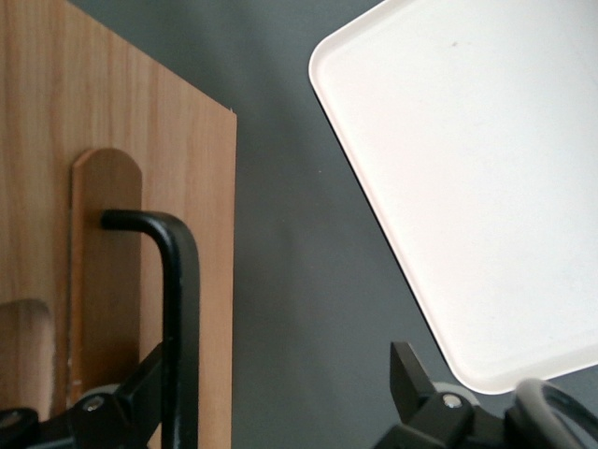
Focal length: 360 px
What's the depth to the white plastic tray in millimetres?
About 340 mm.

